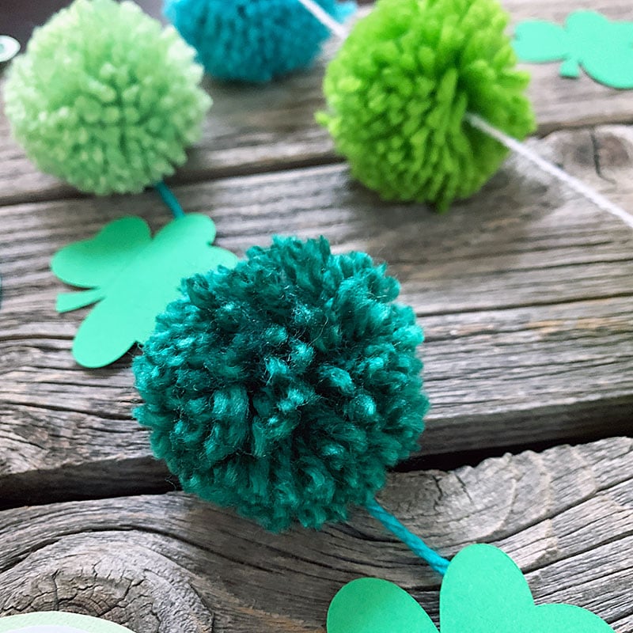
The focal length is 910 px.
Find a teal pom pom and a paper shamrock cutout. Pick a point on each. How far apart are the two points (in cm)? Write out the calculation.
Teal pom pom: pixel (286, 384), depth: about 18.9 cm
Paper shamrock cutout: pixel (131, 280), depth: about 24.7 cm
Gap in the image plane: about 5.0 cm
Depth gap = 24.7 - 18.9 = 5.8 cm
Distance = sqrt(gap in the image plane^2 + depth gap^2) = sqrt(5.0^2 + 5.8^2) = 7.7 cm
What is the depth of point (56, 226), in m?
0.261
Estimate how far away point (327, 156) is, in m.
0.271
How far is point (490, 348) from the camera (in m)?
0.234
